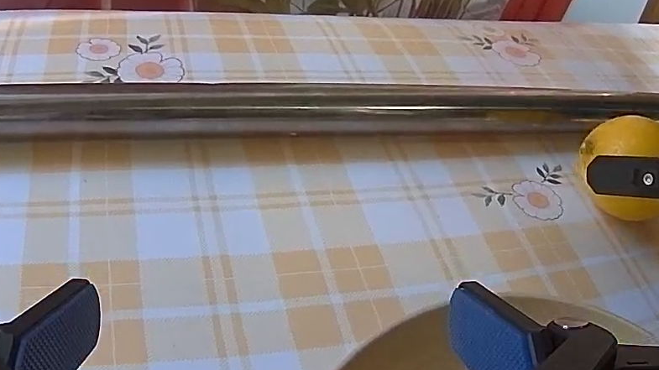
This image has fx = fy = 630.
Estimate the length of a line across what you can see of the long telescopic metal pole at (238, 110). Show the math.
Actual size ≈ 2.6 cm
Endpoints: (238, 83), (239, 136)
Apparent size = sqrt((239 - 238)^2 + (136 - 83)^2) = 53 px
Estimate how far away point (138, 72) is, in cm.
35.7
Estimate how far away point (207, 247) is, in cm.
26.4
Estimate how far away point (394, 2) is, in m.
0.76
